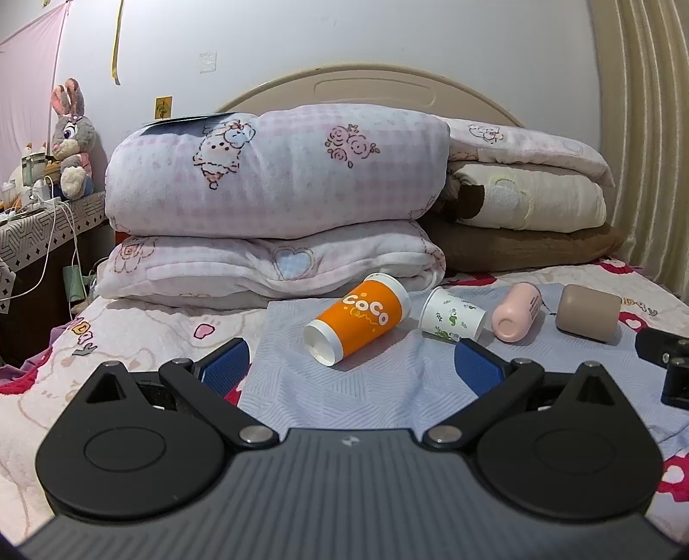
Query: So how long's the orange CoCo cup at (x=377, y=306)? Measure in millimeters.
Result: 151 mm
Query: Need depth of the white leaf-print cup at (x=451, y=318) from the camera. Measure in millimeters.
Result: 410 mm
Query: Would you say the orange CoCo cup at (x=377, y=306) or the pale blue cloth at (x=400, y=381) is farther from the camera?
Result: the orange CoCo cup
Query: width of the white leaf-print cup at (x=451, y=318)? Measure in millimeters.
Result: 60 mm
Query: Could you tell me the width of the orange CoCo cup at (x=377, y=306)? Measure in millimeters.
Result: 66 mm
